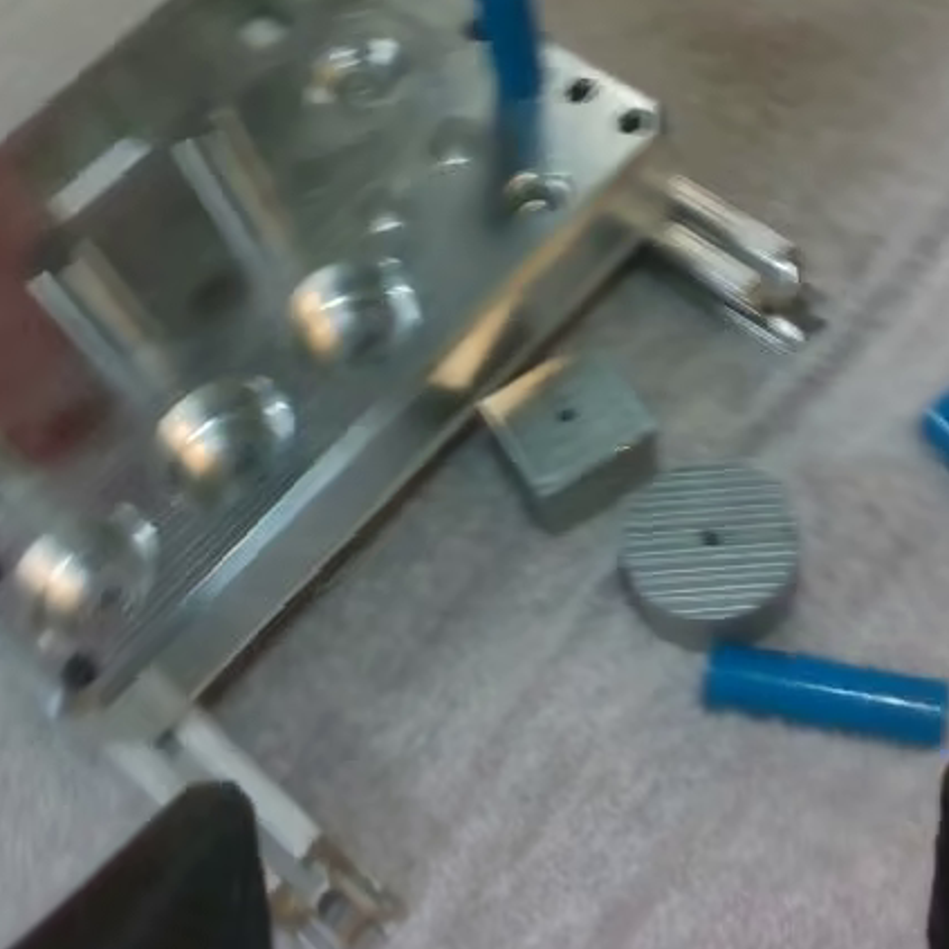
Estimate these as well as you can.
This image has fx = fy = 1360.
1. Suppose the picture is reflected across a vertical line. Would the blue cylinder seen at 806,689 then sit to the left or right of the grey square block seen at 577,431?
left
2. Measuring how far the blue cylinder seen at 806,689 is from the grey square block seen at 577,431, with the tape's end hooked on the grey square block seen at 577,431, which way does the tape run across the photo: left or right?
right
